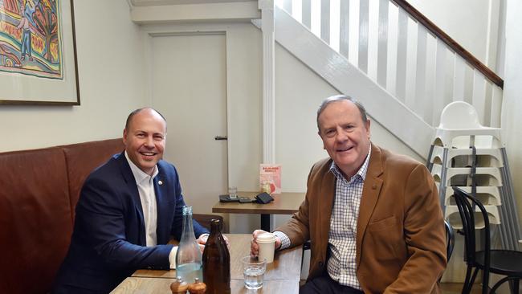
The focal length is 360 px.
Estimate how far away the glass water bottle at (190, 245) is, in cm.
121.7
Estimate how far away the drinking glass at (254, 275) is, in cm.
121.6
